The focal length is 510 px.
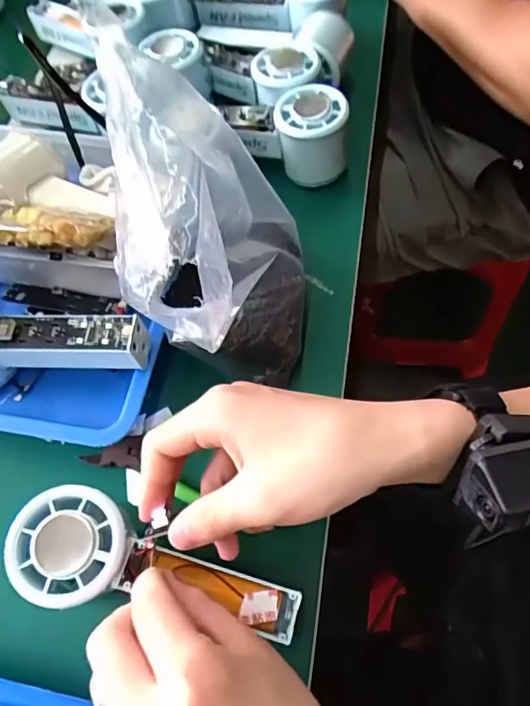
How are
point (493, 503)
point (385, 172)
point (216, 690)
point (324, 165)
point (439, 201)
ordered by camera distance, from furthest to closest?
point (385, 172) > point (439, 201) > point (324, 165) > point (493, 503) > point (216, 690)

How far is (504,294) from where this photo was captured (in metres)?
0.945

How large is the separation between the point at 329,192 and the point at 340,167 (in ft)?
0.078

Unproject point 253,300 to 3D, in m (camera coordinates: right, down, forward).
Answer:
(-0.007, -0.033, 0.321)

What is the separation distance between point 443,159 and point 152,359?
44.8 centimetres

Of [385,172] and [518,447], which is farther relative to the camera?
[385,172]

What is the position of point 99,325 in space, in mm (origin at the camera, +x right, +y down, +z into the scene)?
(-102, -17, 316)

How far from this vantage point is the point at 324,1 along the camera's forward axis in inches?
18.19

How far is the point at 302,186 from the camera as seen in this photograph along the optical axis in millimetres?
438

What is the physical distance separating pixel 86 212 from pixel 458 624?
14.58 inches

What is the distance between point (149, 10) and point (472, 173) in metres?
0.378

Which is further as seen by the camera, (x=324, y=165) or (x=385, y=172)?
(x=385, y=172)

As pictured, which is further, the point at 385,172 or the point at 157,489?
the point at 385,172

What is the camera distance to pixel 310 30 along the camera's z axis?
486 millimetres

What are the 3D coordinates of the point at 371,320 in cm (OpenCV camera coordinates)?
(20.0, -6.1, 96.4)

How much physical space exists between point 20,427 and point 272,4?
45.5 cm

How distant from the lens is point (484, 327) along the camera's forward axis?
991mm

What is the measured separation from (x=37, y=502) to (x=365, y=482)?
167 millimetres

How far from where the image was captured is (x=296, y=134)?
15.39 inches

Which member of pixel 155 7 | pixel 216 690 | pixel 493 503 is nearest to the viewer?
pixel 216 690

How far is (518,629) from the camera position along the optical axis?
0.327 meters

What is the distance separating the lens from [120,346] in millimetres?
310

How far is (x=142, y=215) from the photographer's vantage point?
223 millimetres
